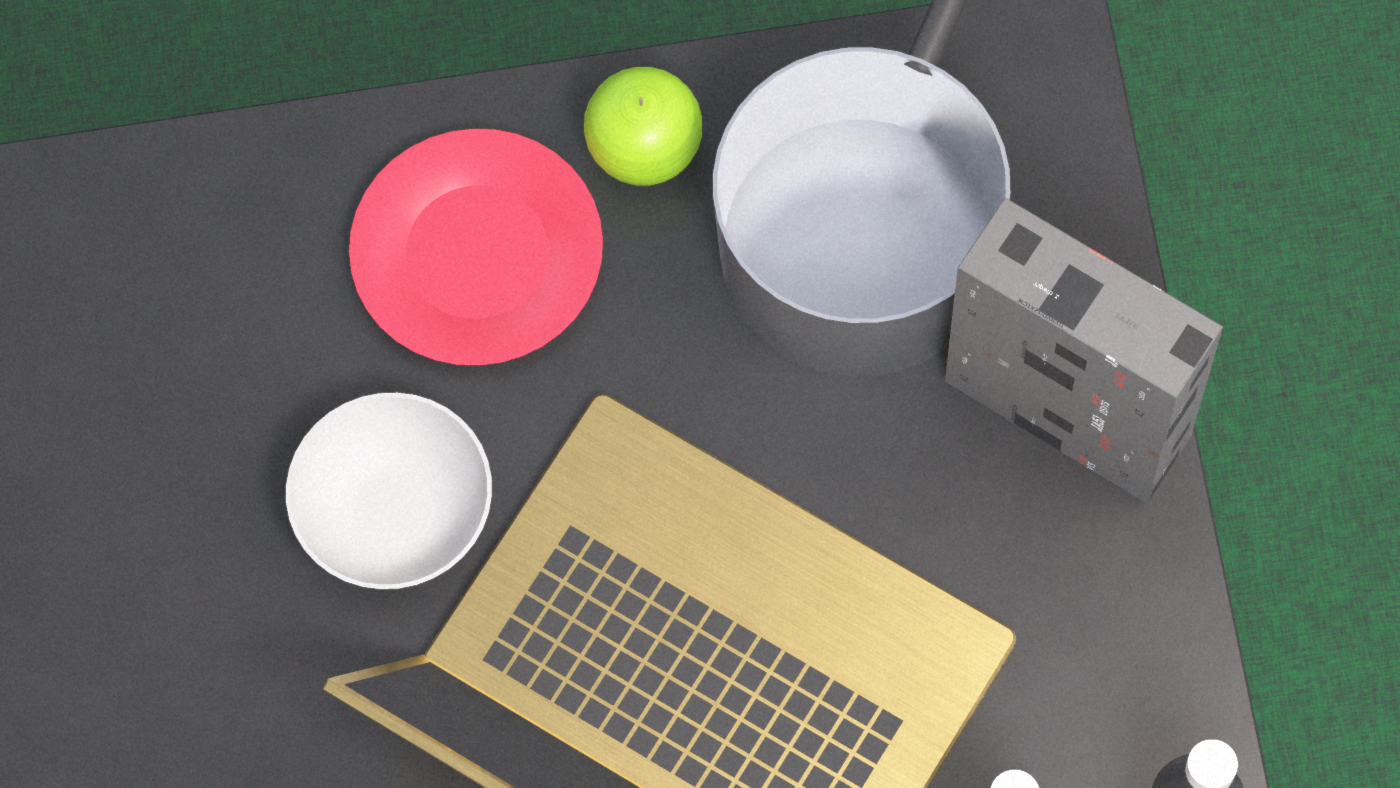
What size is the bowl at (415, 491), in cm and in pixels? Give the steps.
Real span ≈ 13.8 cm
Endpoints: (286, 491), (491, 491)
Span in pixels = 491 − 286 = 205 px
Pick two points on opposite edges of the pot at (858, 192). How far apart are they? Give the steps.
Real span ≈ 22.3 cm
Endpoints: (822, 52), (904, 368)
Span in pixels = √((904 − 822)² + (368 − 52)²) = 326 px
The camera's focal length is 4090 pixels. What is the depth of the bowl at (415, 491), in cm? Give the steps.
Depth = focal length × real span / span in pixels = 4090 × 13.8 / 205 = 275.3 cm
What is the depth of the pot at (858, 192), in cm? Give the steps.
Depth = focal length × real span / span in pixels = 4090 × 22.3 / 326 = 279.8 cm
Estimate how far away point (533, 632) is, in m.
2.752
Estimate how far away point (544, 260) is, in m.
2.850
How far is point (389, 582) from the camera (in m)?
2.748
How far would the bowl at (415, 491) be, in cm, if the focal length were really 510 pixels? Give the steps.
Depth = focal length × real span / span in pixels = 510 × 13.8 / 205 = 34.3 cm
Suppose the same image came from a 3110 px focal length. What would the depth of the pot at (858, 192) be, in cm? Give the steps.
Depth = focal length × real span / span in pixels = 3110 × 22.3 / 326 = 212.7 cm
